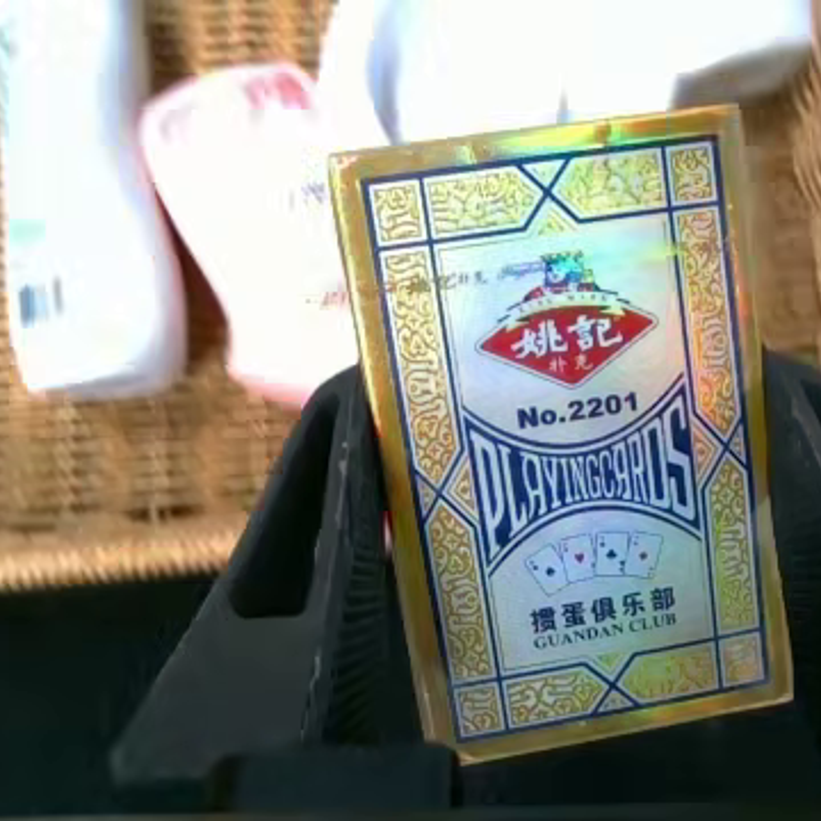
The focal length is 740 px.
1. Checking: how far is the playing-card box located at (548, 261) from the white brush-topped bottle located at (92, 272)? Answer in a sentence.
From the playing-card box located at (548, 261) to the white brush-topped bottle located at (92, 272) it is 0.137 meters.
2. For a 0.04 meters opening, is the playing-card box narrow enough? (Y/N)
N
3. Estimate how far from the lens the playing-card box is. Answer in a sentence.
The estimated depth of the playing-card box from the camera is 0.109 meters.
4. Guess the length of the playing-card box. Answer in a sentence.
The longest visible dimension of the playing-card box is 0.094 meters.
